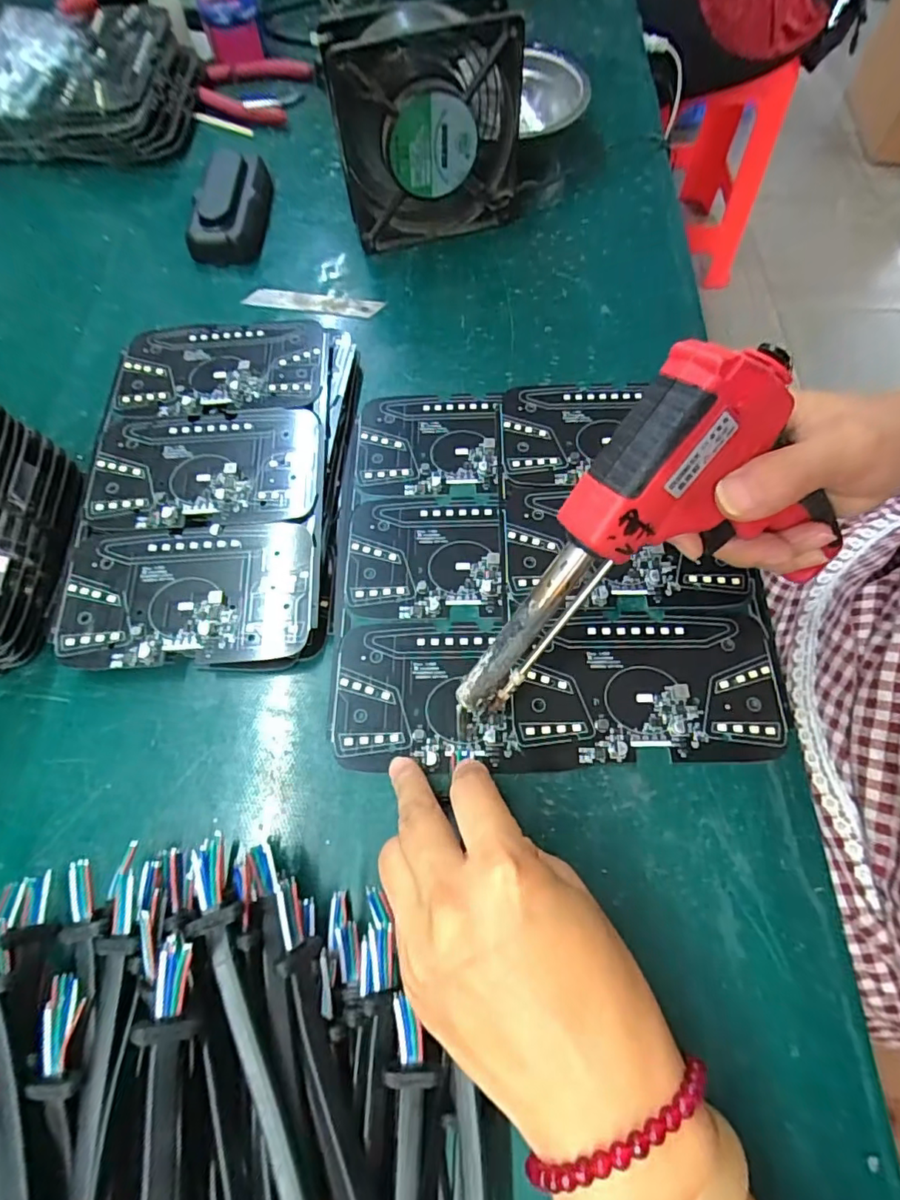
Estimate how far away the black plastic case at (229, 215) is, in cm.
42.6
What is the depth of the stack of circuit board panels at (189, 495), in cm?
33.2
